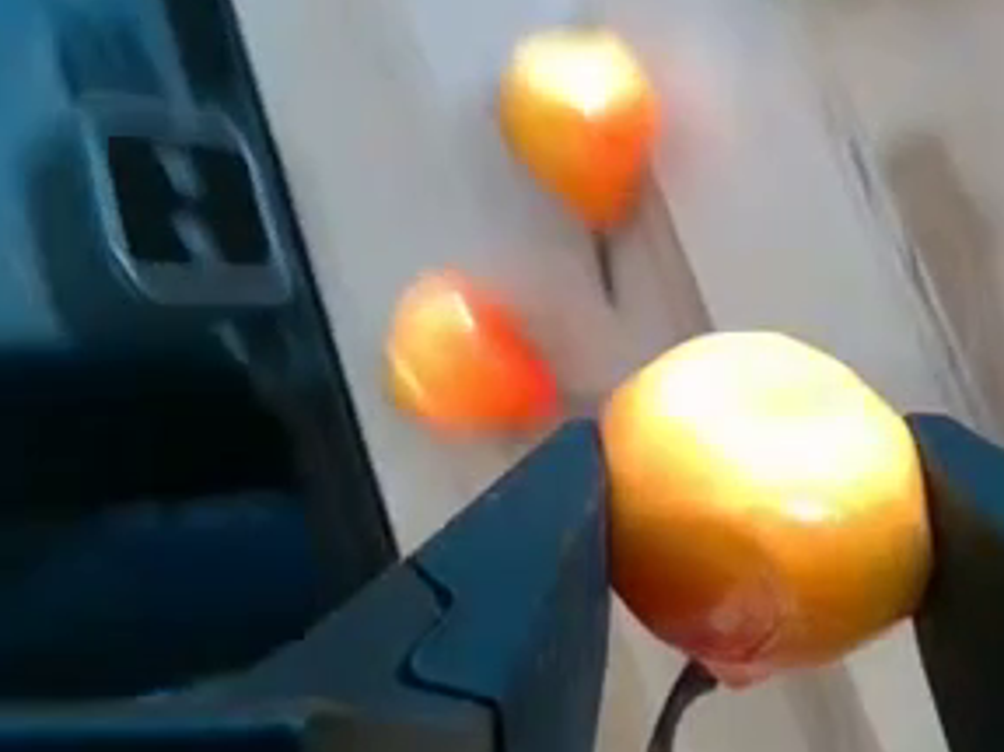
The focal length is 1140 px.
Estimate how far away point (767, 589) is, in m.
0.088
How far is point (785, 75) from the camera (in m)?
0.226
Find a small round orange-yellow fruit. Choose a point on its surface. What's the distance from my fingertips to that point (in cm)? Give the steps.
Where the fingertips would meet: at (772, 455), depth ≈ 10.9 cm
Small round orange-yellow fruit: at (767, 494), depth ≈ 8.8 cm
Forward = object depth - fingertip depth = 8.8 - 10.9 = -2.1 cm
Right of the fingertips ≈ -0.2 cm
Down from the fingertips ≈ -0.1 cm
Distance = sqrt(forward^2 + right^2 + down^2) = sqrt((-2.1)^2 + (-0.2)^2 + (-0.1)^2) = 2.1 cm
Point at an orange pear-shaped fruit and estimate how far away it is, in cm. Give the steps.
Location: (474, 382)
Edges: (386, 353), (536, 353)
Size in pixels = 536 - 386 = 150 px
Real size ≈ 3.0 cm
Distance from the camera = focal length * real size / size in pixels = 1140 * 3.0 / 150 = 22.8 cm
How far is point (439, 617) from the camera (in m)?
0.066
